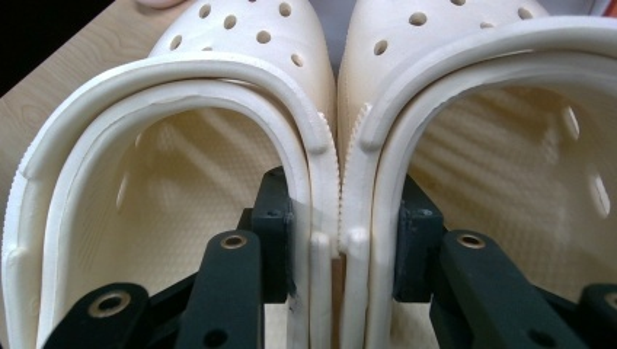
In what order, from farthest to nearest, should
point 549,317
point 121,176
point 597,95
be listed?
point 121,176, point 597,95, point 549,317

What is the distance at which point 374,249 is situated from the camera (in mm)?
82

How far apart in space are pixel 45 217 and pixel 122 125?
0.115 feet

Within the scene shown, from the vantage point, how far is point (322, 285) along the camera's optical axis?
8.4cm

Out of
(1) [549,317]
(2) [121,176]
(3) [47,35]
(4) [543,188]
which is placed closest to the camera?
(1) [549,317]

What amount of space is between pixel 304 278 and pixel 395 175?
0.036m

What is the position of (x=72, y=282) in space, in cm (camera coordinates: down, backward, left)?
(3.3, -9.4, 7.1)

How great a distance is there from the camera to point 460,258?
65 millimetres

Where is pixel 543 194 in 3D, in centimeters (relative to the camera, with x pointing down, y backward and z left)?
(0.9, -14.6, -10.9)

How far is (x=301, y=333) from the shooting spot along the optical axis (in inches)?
3.44

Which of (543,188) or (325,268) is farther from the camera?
(543,188)

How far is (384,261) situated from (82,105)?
3.48 inches

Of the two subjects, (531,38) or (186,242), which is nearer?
(531,38)

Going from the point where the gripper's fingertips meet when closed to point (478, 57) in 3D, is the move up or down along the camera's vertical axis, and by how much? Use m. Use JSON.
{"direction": "up", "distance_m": 0.033}

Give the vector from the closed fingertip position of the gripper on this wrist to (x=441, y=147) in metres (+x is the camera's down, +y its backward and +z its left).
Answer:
(-0.021, -0.055, -0.062)

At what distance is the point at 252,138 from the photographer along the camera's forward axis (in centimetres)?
17.9

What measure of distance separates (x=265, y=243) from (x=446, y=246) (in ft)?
0.135

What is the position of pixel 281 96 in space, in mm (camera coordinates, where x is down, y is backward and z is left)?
(-20, -80, 7)

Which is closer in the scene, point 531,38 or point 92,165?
point 531,38

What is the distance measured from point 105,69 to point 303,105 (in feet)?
1.201

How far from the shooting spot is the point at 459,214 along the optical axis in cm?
16.8

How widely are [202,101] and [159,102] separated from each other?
0.039ft

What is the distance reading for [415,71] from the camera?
2.83 inches

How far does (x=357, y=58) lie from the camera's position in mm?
113

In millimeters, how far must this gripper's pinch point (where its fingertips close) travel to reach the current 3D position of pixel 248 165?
82

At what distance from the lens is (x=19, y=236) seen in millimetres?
87

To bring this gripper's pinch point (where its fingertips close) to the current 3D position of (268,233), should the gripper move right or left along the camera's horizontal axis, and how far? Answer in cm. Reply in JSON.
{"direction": "left", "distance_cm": 1.8}
